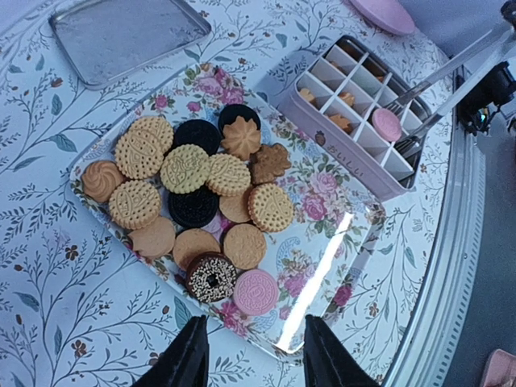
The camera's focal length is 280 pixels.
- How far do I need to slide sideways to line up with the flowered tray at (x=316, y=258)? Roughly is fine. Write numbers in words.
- Right six centimetres
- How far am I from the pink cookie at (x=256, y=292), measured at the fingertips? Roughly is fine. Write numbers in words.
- Sixteen centimetres
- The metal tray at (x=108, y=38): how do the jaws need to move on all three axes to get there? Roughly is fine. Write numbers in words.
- Left nineteen centimetres / up fourteen centimetres / forward twenty-eight centimetres
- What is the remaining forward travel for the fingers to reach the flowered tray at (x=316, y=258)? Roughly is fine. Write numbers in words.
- Sixteen centimetres
